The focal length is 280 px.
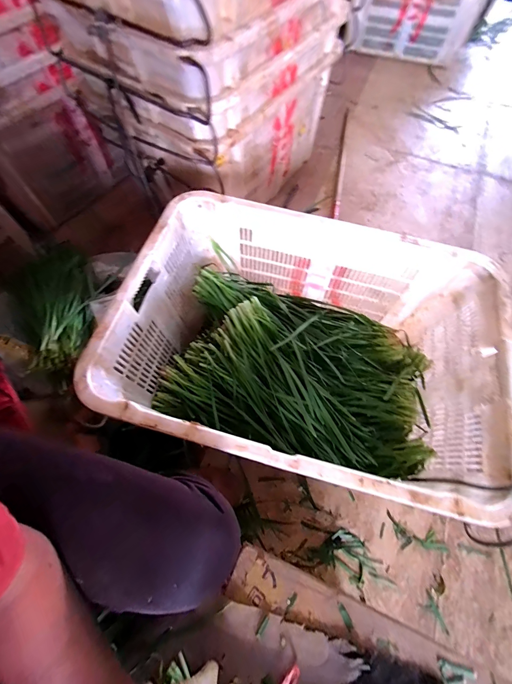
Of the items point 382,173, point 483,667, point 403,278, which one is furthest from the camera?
point 382,173

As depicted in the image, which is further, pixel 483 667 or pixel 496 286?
pixel 496 286

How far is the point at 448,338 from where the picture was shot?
0.605 metres

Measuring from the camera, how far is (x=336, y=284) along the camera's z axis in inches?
27.37

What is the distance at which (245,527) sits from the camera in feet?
2.107

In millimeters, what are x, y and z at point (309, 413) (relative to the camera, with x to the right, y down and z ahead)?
(107, 142, 563)

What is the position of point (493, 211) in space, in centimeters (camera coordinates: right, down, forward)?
(89.9, -49.1, 103.5)

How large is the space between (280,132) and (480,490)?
95.8 centimetres

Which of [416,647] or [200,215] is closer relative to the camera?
[416,647]

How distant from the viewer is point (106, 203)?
3.567 ft

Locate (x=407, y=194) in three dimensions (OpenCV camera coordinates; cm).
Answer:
(58.0, -56.4, 106.0)

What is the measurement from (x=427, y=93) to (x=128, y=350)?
1.794 meters

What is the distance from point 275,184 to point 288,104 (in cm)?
23.2

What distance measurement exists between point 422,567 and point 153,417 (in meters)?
0.670

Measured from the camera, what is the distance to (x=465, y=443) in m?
0.481

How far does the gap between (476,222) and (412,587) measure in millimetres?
1142

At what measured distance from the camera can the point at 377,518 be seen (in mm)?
646

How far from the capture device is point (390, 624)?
37.3 cm

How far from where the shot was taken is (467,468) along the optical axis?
460 millimetres

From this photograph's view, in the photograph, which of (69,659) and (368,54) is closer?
(69,659)

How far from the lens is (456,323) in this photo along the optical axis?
606 mm

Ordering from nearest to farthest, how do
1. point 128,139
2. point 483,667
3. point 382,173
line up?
point 483,667
point 128,139
point 382,173
